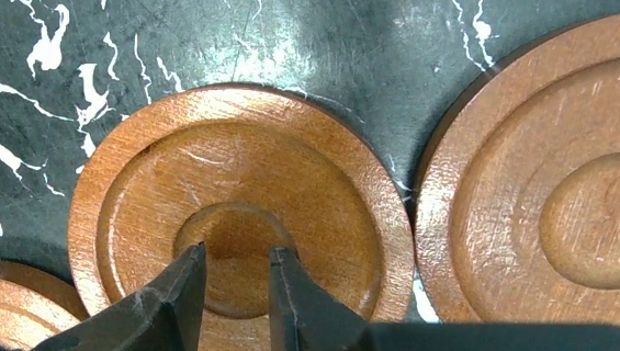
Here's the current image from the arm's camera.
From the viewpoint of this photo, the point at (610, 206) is 5.6 in away.
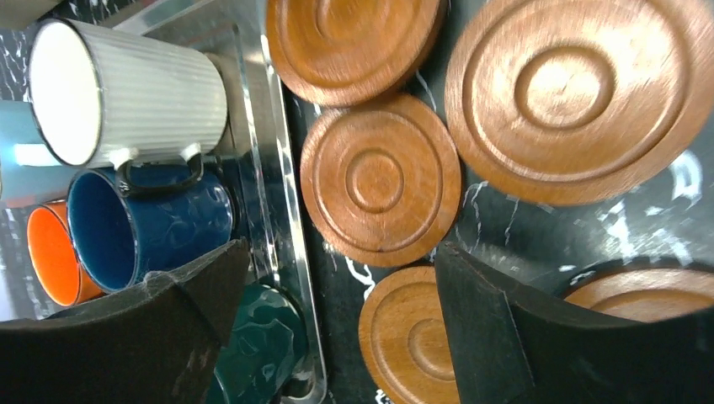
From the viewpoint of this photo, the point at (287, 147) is 10.0 in away.
